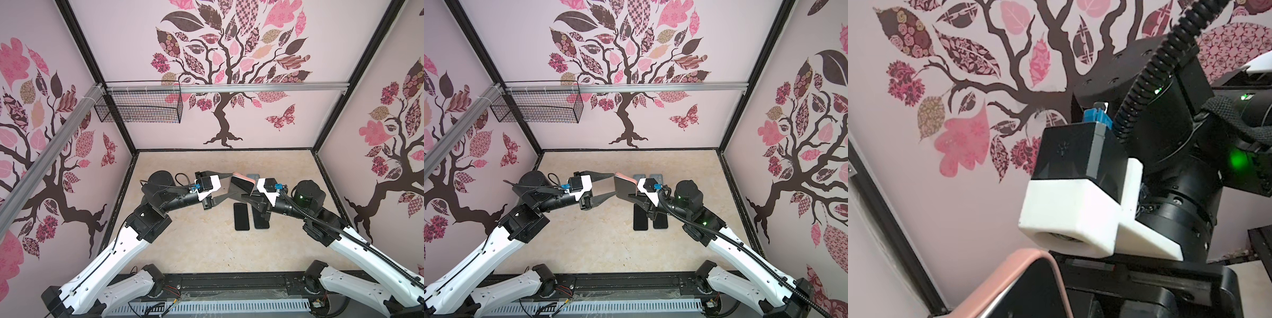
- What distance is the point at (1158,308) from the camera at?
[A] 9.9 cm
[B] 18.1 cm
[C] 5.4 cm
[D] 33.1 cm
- [B]
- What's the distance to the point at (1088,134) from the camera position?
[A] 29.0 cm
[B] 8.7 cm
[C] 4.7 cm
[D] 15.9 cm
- [D]
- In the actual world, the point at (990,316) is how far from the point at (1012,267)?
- 1.8 cm
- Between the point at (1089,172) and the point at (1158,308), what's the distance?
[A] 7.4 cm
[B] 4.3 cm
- [A]
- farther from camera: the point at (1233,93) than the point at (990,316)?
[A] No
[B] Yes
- [B]
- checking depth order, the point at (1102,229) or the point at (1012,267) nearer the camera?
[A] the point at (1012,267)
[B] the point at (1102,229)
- [A]
